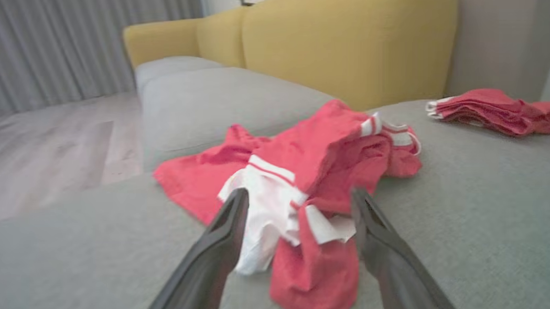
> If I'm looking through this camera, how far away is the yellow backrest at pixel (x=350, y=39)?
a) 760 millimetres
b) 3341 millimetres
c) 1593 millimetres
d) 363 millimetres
a
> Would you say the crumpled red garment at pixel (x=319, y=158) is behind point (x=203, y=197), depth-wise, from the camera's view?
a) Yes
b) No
b
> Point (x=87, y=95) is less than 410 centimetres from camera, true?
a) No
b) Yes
b
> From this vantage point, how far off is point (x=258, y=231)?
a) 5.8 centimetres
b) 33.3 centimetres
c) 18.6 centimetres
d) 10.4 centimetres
c
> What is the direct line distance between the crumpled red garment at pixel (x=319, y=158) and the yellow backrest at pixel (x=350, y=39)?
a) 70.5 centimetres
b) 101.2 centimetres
a
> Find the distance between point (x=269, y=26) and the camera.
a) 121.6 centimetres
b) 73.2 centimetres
a
